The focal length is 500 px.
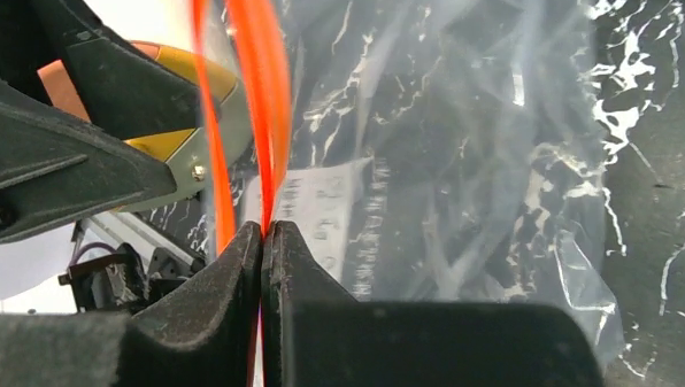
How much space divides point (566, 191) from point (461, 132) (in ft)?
0.294

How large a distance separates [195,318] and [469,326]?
0.171ft

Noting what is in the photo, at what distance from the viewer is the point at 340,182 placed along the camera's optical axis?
46.8cm

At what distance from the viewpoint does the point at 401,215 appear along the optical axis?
43.1 cm

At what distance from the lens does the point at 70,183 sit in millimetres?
189

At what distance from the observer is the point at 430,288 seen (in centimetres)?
40.9

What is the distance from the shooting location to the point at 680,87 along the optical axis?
32.9 cm

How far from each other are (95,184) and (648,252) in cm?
32.1

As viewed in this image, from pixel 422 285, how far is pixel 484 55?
19.0 cm

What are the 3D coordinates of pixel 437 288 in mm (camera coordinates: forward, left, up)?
(406, -73, -75)

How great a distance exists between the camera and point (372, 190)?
450 millimetres

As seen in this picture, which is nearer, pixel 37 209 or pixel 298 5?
pixel 37 209

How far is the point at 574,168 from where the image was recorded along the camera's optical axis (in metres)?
0.358

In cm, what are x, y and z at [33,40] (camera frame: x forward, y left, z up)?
(22.4, 15.0, 7.4)

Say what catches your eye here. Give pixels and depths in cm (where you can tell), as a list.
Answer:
- zipper [270,66]
- bag [448,124]: 41.5 cm

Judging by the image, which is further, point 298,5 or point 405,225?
point 298,5

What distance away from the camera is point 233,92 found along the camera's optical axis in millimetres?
443

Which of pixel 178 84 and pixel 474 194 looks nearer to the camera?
pixel 178 84
